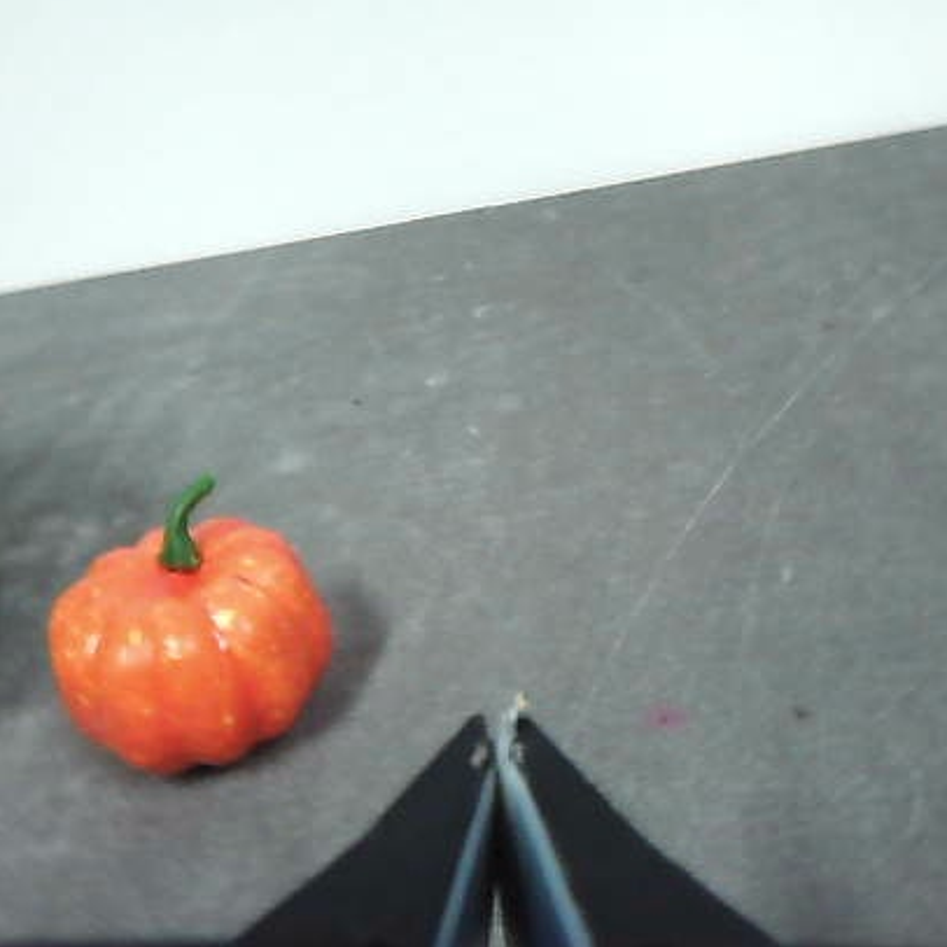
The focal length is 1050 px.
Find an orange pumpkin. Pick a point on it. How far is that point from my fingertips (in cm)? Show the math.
Where the fingertips would meet: at (498, 740), depth ≈ 13.4 cm
Orange pumpkin: at (192, 640), depth ≈ 29.2 cm
Forward = object depth - fingertip depth = 29.2 - 13.4 = 15.8 cm
Right of the fingertips ≈ -8.5 cm
Down from the fingertips ≈ 0.3 cm
Distance = √(forward² + right² + down²) = √(15.8² + (-8.5)² + 0.3²) = 17.9 cm
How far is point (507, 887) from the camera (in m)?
0.11
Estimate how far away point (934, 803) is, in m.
0.26
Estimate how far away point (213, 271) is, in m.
0.73
